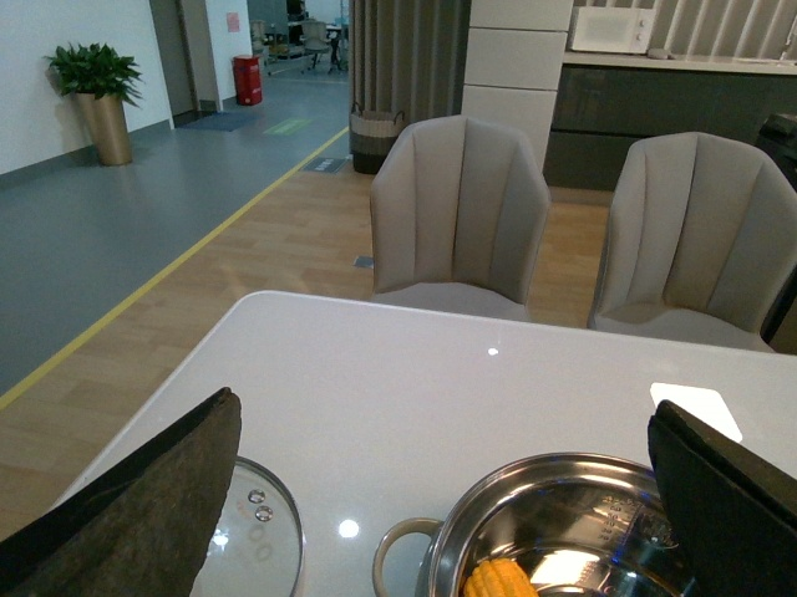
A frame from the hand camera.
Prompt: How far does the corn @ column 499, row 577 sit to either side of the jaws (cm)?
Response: Estimate: 6 cm to the right.

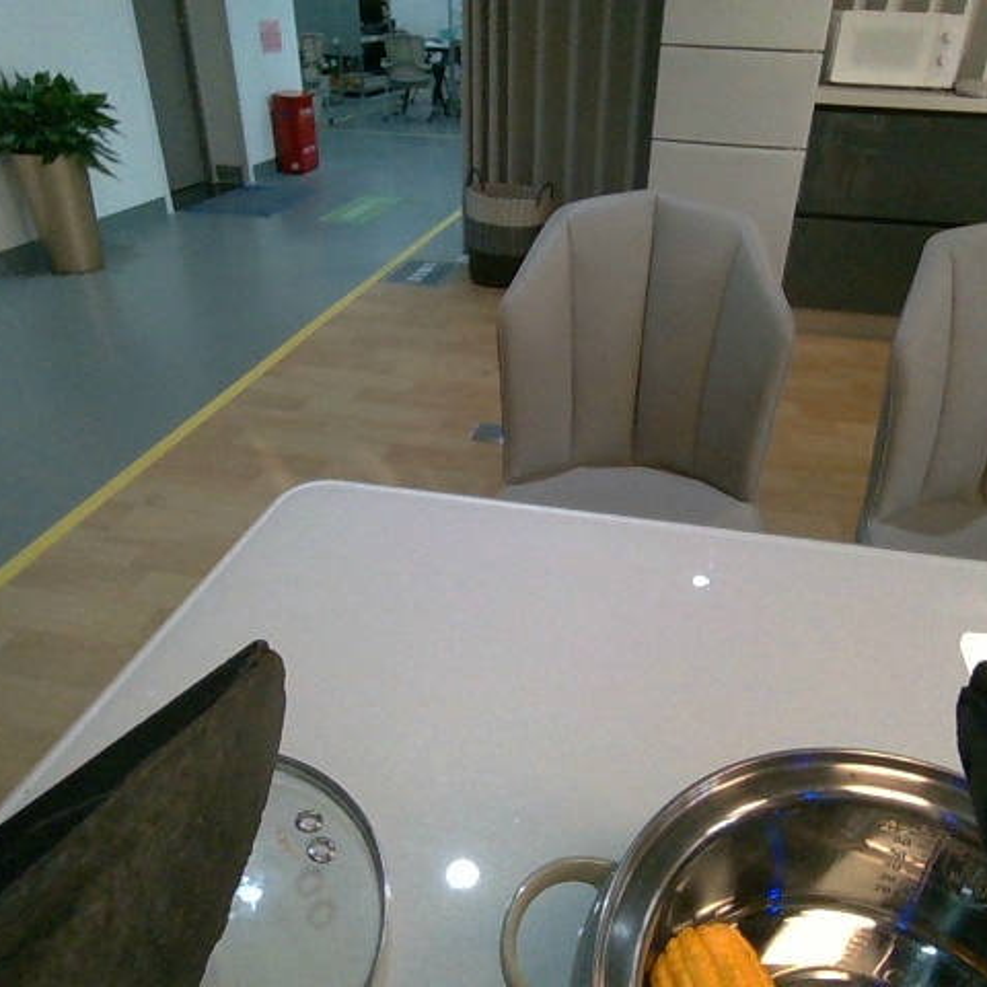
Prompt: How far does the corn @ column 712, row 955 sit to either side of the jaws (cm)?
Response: Estimate: 6 cm to the right.

